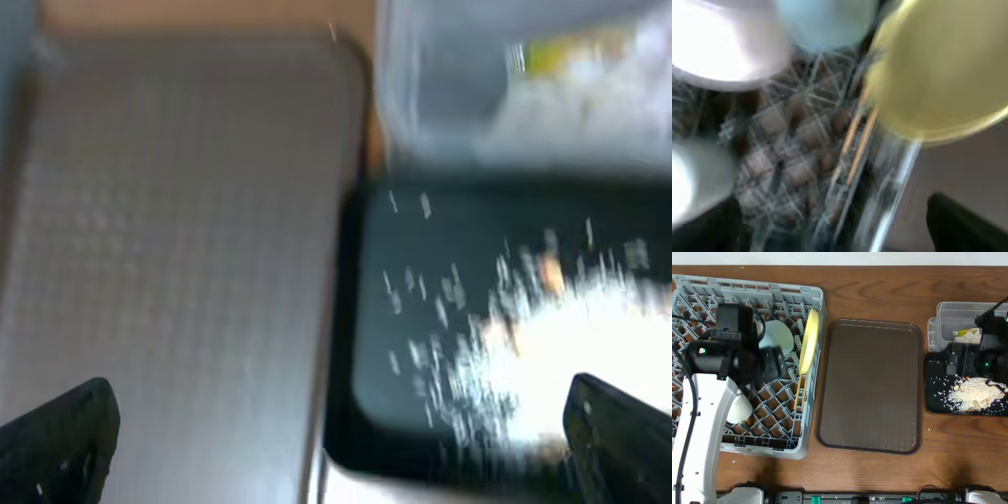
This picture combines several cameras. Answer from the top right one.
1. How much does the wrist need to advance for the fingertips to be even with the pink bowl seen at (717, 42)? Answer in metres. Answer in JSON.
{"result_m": 0.101}
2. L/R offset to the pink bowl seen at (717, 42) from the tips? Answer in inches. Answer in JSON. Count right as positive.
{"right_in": -3.2}
